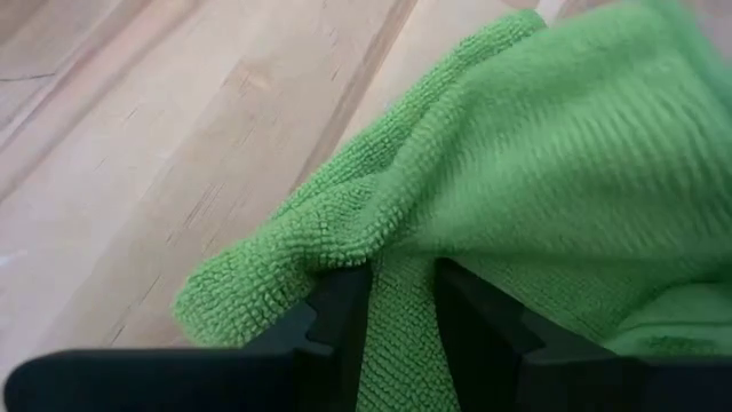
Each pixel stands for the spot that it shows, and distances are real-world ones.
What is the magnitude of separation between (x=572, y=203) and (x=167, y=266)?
0.112 meters

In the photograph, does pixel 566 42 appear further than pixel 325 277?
Yes

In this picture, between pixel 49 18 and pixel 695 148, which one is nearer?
pixel 695 148

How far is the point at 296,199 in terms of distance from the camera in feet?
0.351

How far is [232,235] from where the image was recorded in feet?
0.345

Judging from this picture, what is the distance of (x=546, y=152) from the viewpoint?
0.334ft

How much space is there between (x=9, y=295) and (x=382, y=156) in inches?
4.17

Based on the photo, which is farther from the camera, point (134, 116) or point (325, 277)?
point (134, 116)

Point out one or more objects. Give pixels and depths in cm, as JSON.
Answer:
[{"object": "towel", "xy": [400, 245], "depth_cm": 10.2}]

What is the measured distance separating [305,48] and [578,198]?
95 mm

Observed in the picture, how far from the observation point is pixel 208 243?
0.341ft

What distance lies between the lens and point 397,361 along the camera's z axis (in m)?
0.101

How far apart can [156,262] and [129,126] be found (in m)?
0.042

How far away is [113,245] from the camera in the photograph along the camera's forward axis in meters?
0.101

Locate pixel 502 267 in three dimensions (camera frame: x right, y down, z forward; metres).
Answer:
(0.039, 0.017, 0.106)

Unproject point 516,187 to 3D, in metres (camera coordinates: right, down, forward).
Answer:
(0.041, -0.006, 0.101)

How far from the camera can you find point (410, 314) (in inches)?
4.04

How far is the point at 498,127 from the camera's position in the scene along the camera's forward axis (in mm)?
109
